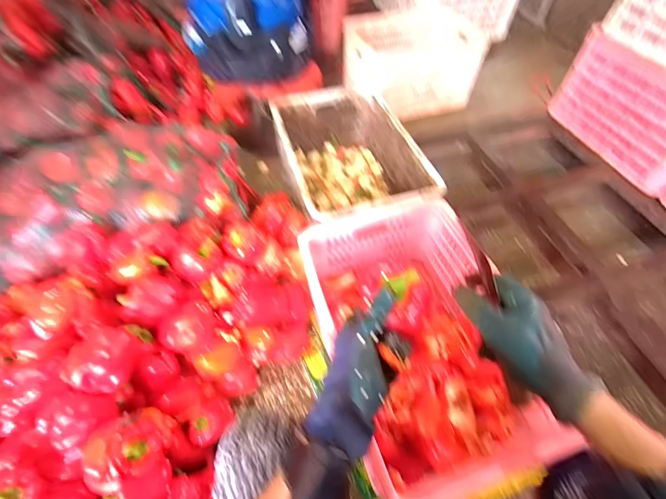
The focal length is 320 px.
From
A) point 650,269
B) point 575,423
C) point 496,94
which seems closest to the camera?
point 575,423

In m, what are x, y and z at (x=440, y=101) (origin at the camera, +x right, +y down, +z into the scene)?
(0.472, -0.653, 1.409)

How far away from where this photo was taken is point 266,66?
1.00 metres

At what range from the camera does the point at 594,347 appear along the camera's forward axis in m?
0.84

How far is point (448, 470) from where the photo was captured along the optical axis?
1.844ft

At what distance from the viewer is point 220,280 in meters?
0.72

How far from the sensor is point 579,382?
28.4cm

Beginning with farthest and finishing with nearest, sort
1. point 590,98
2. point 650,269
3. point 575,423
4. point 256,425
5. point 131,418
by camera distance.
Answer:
point 590,98 > point 650,269 > point 131,418 > point 256,425 > point 575,423

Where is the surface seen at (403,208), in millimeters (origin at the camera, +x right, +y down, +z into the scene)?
(167, -99, 765)

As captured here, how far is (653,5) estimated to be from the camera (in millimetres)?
858

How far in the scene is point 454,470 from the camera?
0.56m

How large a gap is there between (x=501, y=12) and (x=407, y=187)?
1.16m

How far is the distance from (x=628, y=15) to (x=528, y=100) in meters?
0.44

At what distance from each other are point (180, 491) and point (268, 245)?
489 mm

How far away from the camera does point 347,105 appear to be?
1.09 meters

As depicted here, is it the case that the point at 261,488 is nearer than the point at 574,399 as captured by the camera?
No

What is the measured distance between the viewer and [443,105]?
1417 millimetres

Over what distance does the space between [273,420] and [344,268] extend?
1.686ft

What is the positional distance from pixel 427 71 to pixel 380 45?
0.842 ft

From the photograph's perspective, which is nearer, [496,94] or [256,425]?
[256,425]

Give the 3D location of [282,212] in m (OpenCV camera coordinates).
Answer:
(-0.131, -0.096, 0.831)

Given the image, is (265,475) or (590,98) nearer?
(265,475)

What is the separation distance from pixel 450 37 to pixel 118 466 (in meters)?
1.74
